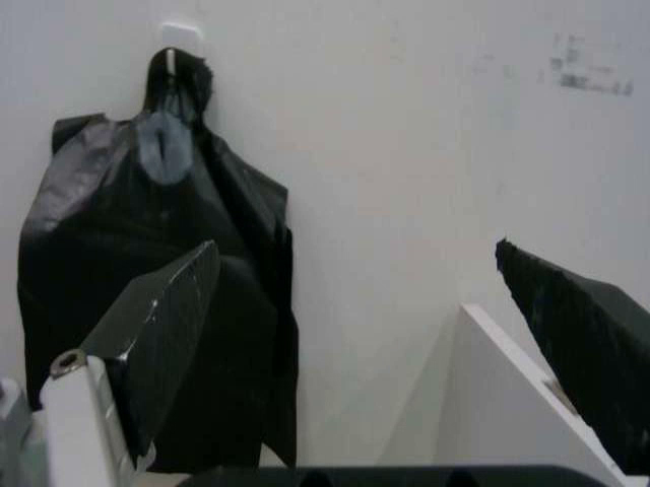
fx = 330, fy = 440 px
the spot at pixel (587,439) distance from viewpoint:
11 in
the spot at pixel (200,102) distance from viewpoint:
15 in
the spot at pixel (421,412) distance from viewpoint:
21 in
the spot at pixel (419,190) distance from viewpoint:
18 in
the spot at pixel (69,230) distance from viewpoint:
15 in
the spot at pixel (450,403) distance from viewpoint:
20 in
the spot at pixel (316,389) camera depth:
20 in
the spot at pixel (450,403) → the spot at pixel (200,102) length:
19 in
